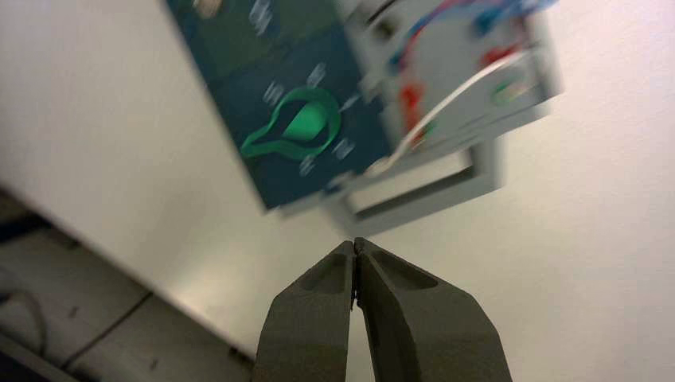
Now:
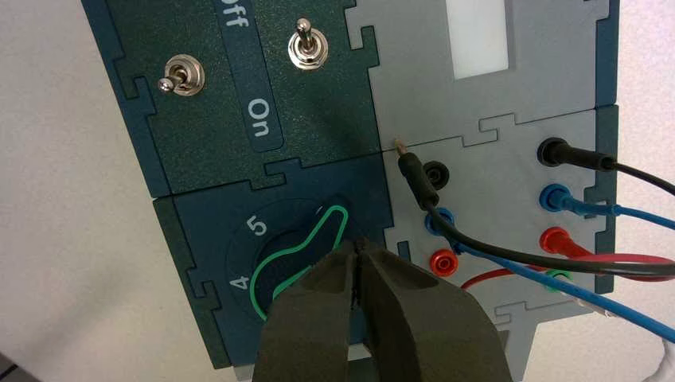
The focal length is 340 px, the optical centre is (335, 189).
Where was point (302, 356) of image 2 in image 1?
on the gripper
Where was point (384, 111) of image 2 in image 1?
out of view
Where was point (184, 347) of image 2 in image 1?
[250, 246]
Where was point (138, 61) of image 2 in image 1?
out of view
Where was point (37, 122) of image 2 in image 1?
[126, 85]
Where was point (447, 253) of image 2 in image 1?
[412, 84]
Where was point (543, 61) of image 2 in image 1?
out of view
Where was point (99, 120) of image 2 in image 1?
[165, 74]
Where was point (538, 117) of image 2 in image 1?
out of view
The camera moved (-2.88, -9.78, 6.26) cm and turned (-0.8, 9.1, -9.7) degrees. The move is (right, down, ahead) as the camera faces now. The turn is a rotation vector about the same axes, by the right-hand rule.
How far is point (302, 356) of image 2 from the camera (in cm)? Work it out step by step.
In image 1: it moves with the camera, so can't triangulate
Depth ≈ 6.9 cm
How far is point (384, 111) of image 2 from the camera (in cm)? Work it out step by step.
In image 1: out of view, so can't triangulate
Depth ≈ 15.1 cm
